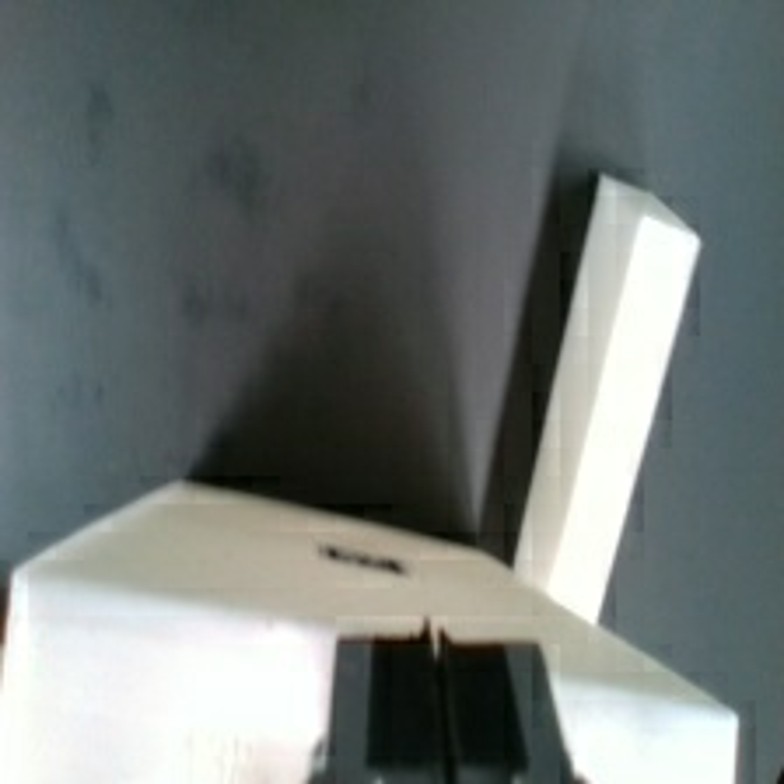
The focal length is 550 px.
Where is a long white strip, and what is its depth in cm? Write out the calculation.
Location: (638, 264)
Edges: (555, 389), (654, 412)
Size in the image = sqrt((654 - 555)^2 + (412 - 389)^2) = 102 px
Real size ≈ 3.5 cm
Depth = focal length * real size / size in the image = 550 * 3.5 / 102 = 18.9 cm
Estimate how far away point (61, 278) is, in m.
0.185
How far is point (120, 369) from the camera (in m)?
0.195
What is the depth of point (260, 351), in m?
0.199
